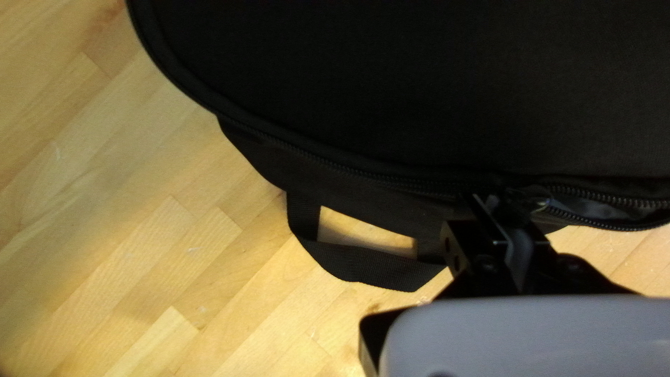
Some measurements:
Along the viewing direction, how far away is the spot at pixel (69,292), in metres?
0.259 metres
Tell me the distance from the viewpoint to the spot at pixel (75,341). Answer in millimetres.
260 millimetres
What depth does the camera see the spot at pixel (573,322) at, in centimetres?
7.6 centimetres
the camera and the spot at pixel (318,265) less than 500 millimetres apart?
Yes
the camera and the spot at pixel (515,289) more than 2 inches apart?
Yes
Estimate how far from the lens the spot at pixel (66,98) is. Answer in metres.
0.256 metres
